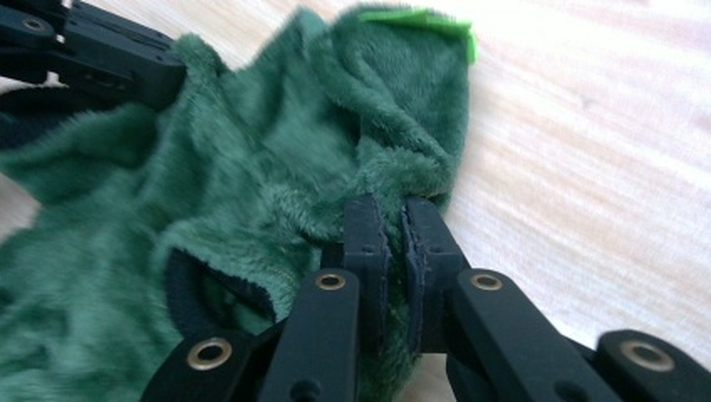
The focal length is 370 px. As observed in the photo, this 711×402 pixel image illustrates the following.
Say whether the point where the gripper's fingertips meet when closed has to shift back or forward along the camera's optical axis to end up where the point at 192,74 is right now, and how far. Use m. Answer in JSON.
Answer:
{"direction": "forward", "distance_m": 0.019}

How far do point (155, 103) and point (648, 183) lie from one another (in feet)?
0.562

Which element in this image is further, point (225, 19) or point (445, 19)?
point (225, 19)

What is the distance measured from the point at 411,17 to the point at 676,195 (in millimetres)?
106

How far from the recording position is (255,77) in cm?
14.3

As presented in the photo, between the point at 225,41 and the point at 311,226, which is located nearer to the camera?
the point at 311,226

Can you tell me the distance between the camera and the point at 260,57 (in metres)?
0.153

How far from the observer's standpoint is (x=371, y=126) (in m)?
0.107

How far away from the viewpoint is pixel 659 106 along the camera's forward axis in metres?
0.133

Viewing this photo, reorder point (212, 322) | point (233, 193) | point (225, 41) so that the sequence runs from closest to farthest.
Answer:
point (212, 322)
point (233, 193)
point (225, 41)

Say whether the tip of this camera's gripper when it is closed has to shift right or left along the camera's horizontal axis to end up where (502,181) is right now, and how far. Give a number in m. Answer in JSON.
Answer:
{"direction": "right", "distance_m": 0.044}

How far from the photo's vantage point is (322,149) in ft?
0.390

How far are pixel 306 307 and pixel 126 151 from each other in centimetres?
9.4

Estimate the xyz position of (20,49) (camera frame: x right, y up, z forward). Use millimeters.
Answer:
(-105, 48, 114)

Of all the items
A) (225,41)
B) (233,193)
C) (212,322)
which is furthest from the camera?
(225,41)

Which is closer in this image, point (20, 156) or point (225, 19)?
point (20, 156)

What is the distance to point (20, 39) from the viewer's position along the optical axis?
112mm

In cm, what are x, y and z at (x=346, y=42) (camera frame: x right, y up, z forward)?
(-0.3, 5.5, 12.7)

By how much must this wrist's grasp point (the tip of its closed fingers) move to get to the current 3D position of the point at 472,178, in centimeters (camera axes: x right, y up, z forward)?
(3.4, 1.5, 2.0)

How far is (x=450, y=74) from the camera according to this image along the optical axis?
115 millimetres

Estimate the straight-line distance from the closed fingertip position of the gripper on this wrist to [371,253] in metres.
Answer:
0.040

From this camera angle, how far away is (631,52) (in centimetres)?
14.5

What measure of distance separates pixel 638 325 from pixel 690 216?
0.041 metres

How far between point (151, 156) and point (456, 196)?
0.350ft

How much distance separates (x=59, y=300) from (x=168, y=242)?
1.20 inches

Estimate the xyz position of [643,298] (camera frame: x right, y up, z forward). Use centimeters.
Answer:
(8.5, -2.9, 10.7)

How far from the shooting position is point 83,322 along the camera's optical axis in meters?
0.084
